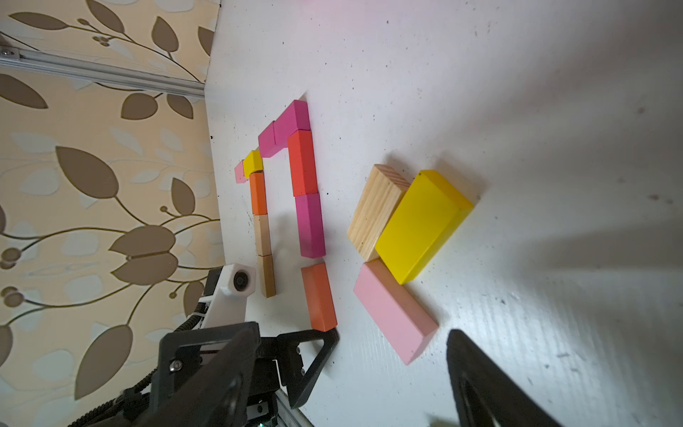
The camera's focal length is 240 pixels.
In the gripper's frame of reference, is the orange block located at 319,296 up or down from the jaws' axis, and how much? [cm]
8.2 centimetres down
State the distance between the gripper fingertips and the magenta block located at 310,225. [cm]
14.3 centimetres
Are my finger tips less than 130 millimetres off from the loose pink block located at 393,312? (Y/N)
Y
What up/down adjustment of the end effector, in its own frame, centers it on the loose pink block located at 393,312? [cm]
3.4 centimetres down
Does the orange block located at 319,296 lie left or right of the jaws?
left
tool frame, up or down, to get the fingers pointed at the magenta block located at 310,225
down
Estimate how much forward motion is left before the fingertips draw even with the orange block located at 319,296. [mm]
107 millimetres
